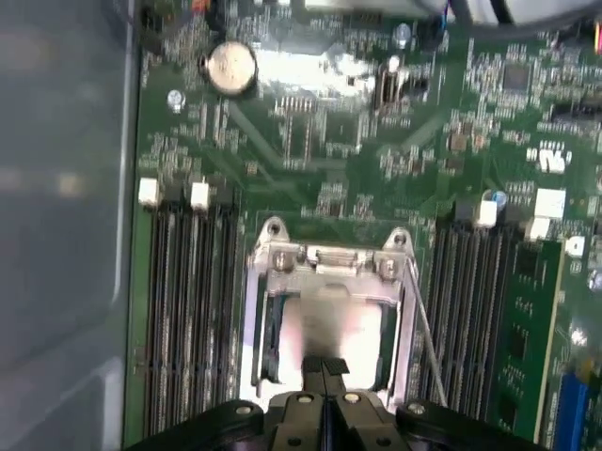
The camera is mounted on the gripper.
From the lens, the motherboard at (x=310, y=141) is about 6 inches away.
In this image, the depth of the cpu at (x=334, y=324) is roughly 6 inches.
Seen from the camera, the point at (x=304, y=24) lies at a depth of 6 inches.
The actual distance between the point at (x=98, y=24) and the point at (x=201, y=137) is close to 2 inches.
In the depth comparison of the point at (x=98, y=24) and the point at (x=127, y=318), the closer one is the point at (x=98, y=24).
